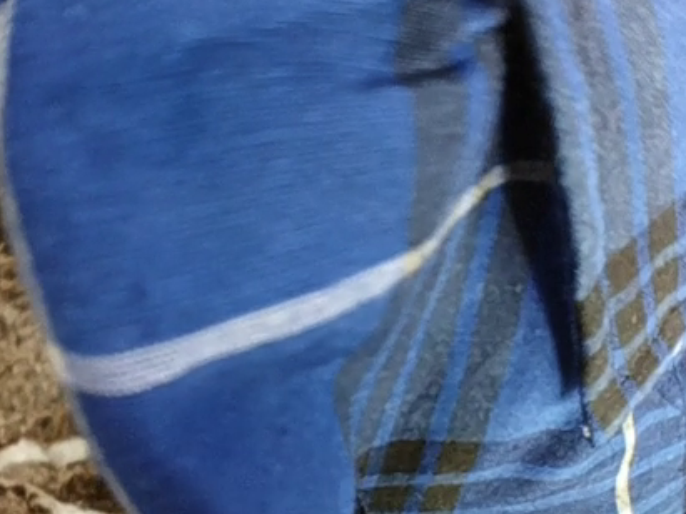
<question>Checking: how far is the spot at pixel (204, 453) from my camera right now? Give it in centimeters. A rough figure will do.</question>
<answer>Approximately 6 cm.</answer>
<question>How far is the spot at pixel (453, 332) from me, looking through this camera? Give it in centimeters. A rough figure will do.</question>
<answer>It's roughly 8 cm from the lens.</answer>
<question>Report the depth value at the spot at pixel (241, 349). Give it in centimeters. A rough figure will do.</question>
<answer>Estimated at 6 cm.</answer>
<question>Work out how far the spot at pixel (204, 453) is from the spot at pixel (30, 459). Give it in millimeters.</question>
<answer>Straight line: 38 mm.</answer>
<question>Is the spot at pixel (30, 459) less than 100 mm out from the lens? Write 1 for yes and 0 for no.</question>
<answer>1</answer>
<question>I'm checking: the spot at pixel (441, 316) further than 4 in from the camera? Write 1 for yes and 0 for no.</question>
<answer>0</answer>
